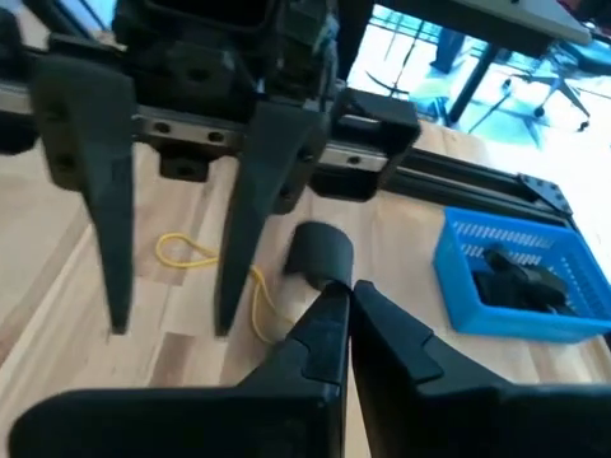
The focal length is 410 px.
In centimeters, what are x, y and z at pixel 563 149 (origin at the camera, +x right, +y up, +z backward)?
(170.5, 52.7, -268.8)

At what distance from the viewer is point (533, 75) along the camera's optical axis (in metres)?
3.030

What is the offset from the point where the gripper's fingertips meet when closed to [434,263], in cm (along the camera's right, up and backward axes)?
(11.5, -1.6, -29.7)

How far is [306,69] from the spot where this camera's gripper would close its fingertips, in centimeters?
8.7

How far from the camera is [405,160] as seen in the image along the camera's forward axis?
0.497 m

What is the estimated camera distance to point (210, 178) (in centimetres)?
41.6

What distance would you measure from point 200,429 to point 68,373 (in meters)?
0.279

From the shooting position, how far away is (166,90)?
15.1cm

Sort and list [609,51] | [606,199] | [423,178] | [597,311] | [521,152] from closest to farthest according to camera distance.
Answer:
[597,311]
[423,178]
[521,152]
[606,199]
[609,51]

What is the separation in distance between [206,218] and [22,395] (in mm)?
189

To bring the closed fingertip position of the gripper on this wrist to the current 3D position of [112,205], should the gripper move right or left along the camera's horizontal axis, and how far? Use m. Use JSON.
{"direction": "left", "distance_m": 0.070}

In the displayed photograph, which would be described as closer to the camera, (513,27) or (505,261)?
(505,261)

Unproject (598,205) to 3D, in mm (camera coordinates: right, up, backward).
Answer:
(1665, 134, -2299)

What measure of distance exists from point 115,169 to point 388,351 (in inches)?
4.03

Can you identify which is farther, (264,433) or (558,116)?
(558,116)

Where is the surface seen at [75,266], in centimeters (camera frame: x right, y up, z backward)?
(-17.4, -2.8, -31.5)

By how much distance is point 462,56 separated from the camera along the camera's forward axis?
290.2cm

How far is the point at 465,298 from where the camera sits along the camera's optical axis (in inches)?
13.52

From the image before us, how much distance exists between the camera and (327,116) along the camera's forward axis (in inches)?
5.90

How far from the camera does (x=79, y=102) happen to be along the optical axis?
4.98 inches

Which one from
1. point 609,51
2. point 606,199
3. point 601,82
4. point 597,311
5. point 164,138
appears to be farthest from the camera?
point 601,82

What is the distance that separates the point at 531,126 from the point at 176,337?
10.131 ft

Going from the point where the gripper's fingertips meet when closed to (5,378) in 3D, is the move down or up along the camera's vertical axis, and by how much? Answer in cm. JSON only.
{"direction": "down", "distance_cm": 7.3}

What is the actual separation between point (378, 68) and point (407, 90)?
296mm

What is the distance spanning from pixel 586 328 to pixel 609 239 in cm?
220.1

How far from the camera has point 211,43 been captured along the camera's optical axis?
5.64 inches
